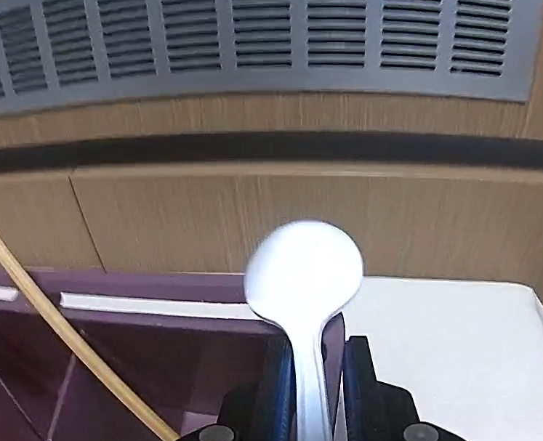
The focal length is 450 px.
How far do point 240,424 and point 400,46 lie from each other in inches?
7.73

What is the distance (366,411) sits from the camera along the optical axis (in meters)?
0.088

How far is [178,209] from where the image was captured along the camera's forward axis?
29.8 cm

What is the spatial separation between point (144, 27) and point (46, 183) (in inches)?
5.70

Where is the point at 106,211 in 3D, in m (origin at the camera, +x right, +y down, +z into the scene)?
(-0.119, -0.007, 0.307)

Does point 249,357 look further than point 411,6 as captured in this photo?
No

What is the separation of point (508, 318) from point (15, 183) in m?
0.373

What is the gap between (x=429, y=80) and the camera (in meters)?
0.221

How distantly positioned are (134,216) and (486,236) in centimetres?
24.4

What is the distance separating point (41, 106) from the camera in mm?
256

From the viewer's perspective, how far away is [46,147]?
0.293m

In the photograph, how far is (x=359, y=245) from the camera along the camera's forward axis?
0.297 metres

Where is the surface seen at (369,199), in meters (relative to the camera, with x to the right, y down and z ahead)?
(0.061, -0.013, 0.275)

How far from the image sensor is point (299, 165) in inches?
10.74

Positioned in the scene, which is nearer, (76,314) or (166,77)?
(76,314)

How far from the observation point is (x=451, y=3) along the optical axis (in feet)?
0.634

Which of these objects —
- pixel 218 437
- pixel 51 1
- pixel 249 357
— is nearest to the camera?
pixel 218 437

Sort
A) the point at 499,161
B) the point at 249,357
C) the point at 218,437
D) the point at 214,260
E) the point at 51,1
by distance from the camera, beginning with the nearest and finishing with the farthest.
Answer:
the point at 218,437, the point at 249,357, the point at 51,1, the point at 499,161, the point at 214,260

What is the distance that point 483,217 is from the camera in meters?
0.270

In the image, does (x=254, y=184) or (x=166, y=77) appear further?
(x=254, y=184)

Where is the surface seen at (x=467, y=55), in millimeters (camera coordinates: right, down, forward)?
(101, -88, 208)

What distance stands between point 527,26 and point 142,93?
21.7 centimetres

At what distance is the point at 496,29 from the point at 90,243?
1.024 feet
